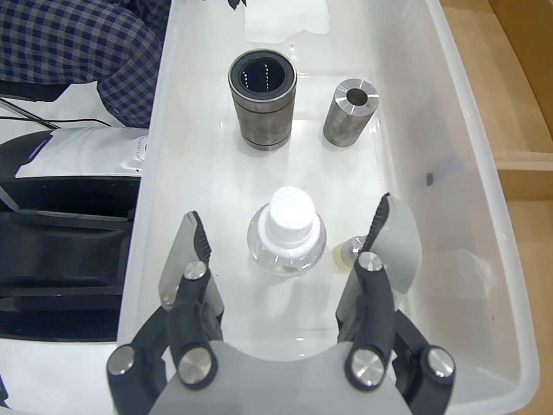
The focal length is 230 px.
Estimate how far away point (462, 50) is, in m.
0.273
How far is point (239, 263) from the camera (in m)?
0.204
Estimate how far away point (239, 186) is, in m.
0.221
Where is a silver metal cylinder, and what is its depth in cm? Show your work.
Position in the image: (351, 113)
Edge pixels: (329, 141), (367, 81)
Apparent size = √((367 - 329)² + (141 - 81)²) = 71 px
Physical size ≈ 6.2 cm
Distance = focal length · physical size / apparent size = 230 · 6.2 / 71 = 20.1 cm
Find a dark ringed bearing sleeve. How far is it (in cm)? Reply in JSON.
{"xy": [261, 102], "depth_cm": 16.3}
